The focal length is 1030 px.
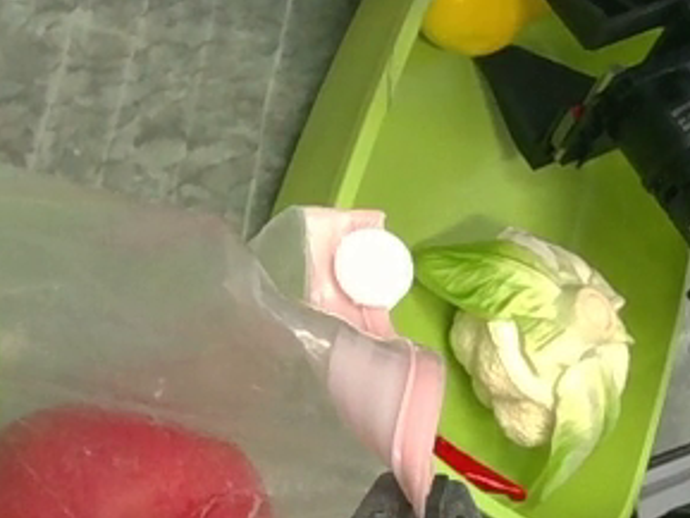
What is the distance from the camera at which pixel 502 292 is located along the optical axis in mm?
540

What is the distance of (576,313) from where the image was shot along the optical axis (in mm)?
542

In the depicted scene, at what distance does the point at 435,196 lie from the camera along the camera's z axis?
59.2cm

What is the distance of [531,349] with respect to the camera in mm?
528

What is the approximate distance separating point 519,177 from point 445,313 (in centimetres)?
12.0

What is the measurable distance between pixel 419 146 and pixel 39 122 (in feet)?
0.717

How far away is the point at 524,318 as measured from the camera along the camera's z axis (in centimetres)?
53.7

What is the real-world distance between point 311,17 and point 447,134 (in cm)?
10.4

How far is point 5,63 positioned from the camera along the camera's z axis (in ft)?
1.429

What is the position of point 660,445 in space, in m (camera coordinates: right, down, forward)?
(0.243, 0.143, 0.763)

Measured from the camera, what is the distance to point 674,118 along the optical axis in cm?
53.3

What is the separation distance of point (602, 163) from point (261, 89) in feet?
0.898

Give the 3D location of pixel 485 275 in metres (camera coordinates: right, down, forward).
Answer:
(0.076, 0.009, 0.545)

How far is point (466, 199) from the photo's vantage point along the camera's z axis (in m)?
0.610

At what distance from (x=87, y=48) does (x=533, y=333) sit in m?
0.251

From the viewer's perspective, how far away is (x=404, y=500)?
0.419 feet

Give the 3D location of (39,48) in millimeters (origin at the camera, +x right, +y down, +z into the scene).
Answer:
(-122, -84, 448)

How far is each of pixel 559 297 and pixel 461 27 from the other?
155 millimetres
